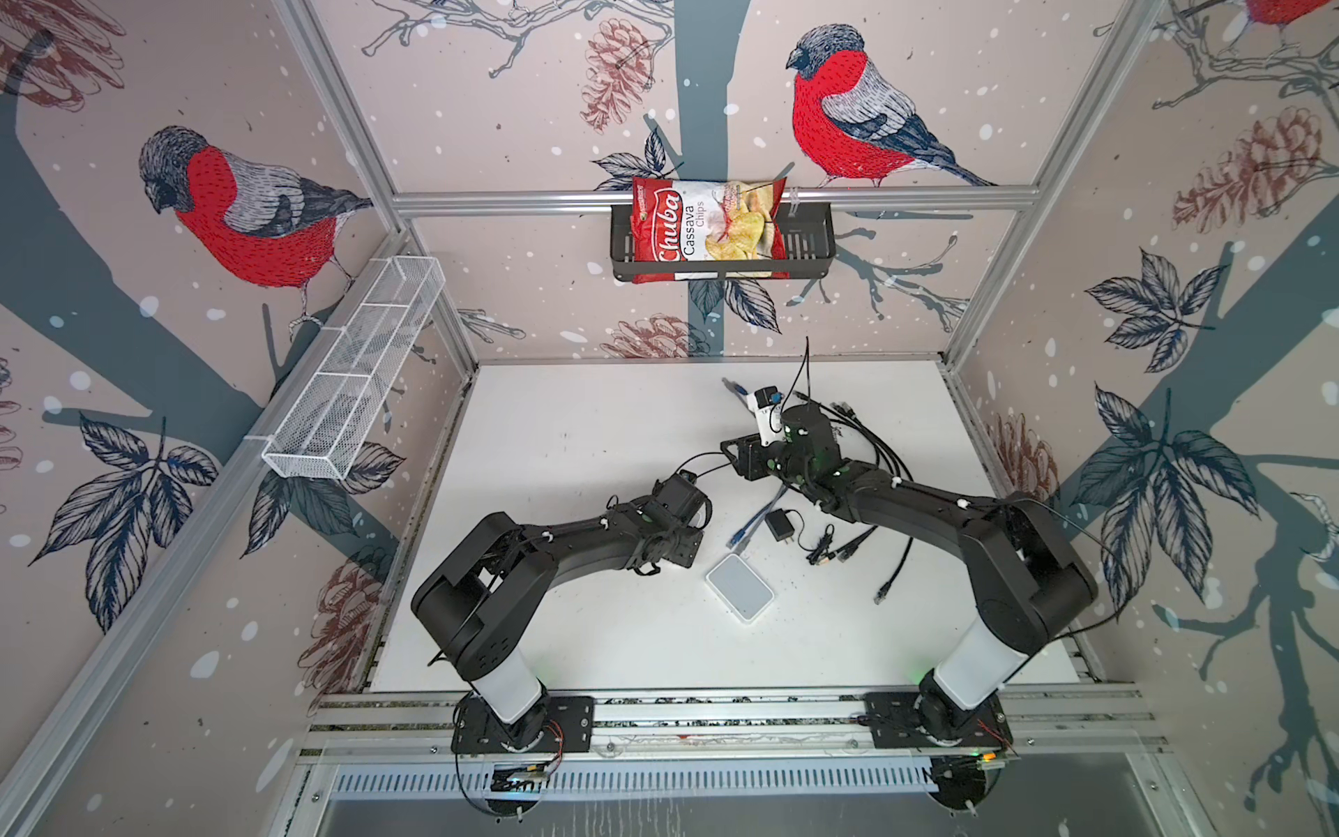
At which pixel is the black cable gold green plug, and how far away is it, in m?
(837, 407), 1.142 m
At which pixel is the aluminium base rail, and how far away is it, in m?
(1118, 720), 0.758 m
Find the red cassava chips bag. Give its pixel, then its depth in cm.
(672, 218), 90.7 cm
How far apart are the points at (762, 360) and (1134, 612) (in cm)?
82.7
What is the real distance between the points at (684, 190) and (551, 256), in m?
0.359
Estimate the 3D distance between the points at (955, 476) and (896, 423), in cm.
16.2
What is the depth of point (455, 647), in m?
0.449
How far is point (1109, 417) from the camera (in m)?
0.812
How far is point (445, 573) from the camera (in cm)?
48.3
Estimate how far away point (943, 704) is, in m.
0.651
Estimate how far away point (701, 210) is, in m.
0.895
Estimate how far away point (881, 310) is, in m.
1.209
